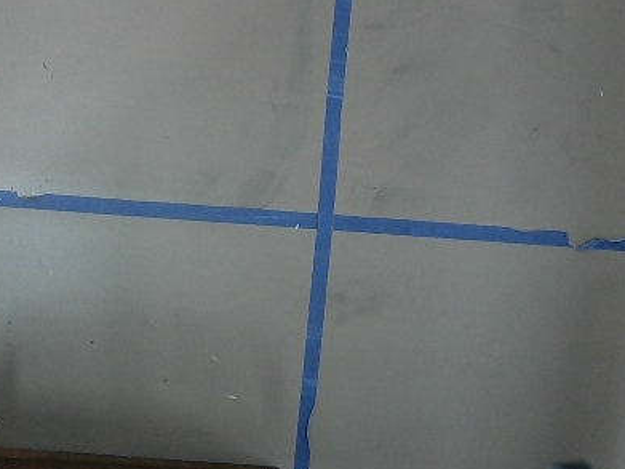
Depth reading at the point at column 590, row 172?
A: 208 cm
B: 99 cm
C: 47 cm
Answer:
C
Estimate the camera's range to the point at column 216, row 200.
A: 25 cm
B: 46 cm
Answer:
B
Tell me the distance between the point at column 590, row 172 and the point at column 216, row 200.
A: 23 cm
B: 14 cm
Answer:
A
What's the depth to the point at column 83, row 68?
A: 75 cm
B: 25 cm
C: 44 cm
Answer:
C
